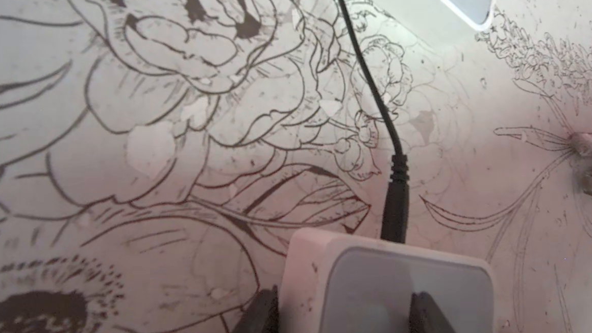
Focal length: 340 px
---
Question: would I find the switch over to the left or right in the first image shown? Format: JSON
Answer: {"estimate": "right"}

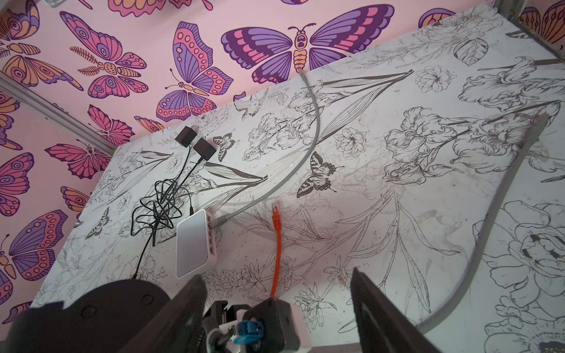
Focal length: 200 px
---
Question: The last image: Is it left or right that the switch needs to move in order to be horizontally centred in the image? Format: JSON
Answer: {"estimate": "right"}

